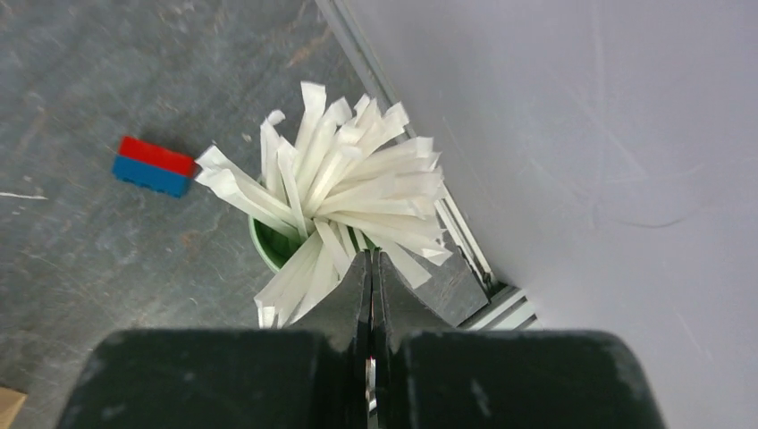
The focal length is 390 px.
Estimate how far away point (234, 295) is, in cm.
42.3
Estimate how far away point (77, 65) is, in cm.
38.3
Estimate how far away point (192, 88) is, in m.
0.411
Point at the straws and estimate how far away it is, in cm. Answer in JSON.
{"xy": [349, 188], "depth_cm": 28.1}
